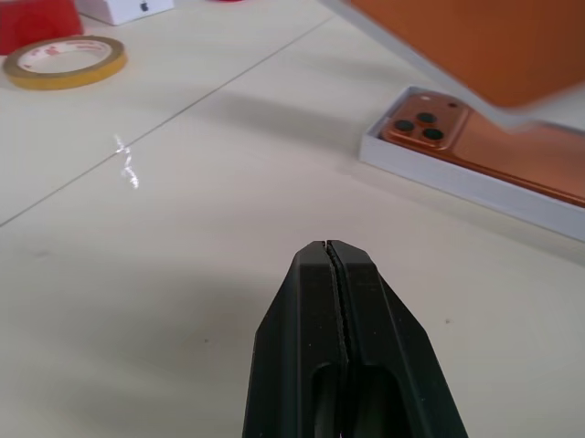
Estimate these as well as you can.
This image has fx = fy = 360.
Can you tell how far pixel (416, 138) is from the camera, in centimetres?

23.2 cm

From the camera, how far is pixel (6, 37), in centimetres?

36.5 cm

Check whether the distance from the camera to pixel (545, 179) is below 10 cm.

no

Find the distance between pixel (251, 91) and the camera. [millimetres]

315 mm

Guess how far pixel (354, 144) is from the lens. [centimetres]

26.3 cm

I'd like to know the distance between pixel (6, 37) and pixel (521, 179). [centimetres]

48.3 cm

